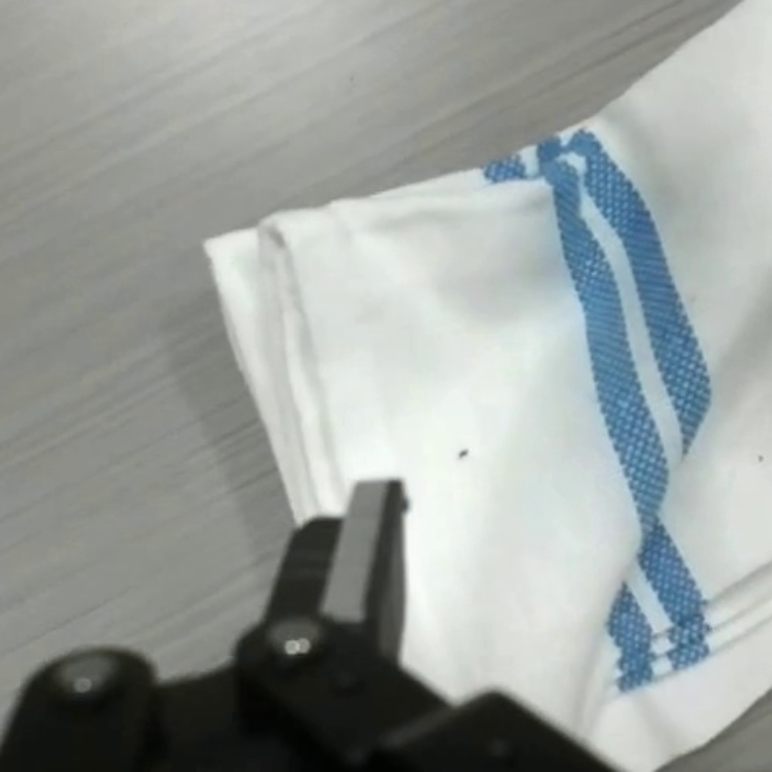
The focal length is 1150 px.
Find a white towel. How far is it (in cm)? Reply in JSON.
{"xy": [604, 335], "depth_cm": 27.0}
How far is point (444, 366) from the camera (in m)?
0.271
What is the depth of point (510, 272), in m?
0.272
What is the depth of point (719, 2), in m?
0.289
